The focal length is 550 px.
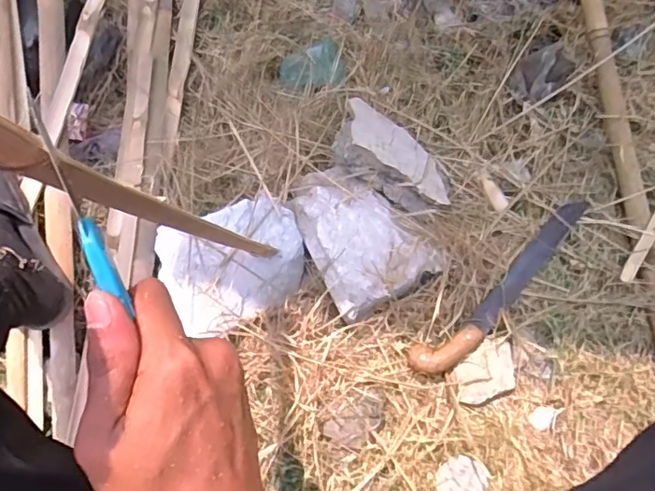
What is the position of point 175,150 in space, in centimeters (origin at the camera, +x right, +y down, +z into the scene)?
(-21.2, -13.2, 76.5)

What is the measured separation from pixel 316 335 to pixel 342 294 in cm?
7.0

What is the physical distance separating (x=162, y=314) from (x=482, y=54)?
74.1 centimetres

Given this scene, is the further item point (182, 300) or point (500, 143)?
point (500, 143)

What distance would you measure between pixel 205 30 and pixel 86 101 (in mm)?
209

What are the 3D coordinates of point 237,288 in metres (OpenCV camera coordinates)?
(-0.109, 0.053, 0.664)

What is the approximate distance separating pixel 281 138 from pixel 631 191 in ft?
1.580

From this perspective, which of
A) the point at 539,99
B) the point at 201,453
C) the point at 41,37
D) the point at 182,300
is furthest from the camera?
the point at 539,99

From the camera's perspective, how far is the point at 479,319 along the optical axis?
70.6cm

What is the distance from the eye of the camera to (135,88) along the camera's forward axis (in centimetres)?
78.9

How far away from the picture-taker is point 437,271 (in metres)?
0.692

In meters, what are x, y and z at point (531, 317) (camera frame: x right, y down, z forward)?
(0.268, 0.095, 0.721)

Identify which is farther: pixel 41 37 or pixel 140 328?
pixel 41 37

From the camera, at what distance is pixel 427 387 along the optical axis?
0.708 meters

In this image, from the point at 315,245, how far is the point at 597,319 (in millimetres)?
393

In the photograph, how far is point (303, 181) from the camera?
736 millimetres

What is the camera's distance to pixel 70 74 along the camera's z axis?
69.7cm

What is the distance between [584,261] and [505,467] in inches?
11.50

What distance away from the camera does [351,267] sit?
2.179 ft

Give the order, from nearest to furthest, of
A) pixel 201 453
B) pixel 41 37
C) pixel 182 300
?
1. pixel 201 453
2. pixel 182 300
3. pixel 41 37

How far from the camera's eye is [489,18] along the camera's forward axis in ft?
3.009

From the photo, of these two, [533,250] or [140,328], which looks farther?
[533,250]

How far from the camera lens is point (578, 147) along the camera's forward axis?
0.802 m
